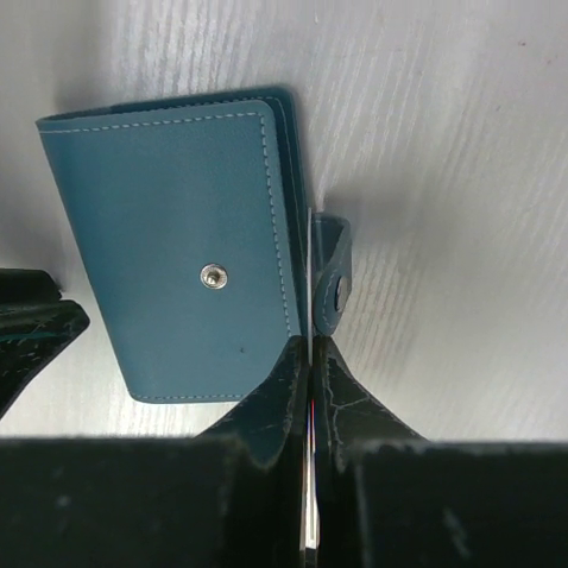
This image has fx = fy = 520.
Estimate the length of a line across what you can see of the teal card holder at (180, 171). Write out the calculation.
Real span ~ 7.8 cm
Opposite edges: (88, 277), (308, 201)
Apparent span = sqrt((308 - 88)**2 + (277 - 201)**2) = 233 px
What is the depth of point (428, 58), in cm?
14.5
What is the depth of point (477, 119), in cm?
15.2
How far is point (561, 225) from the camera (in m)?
0.164
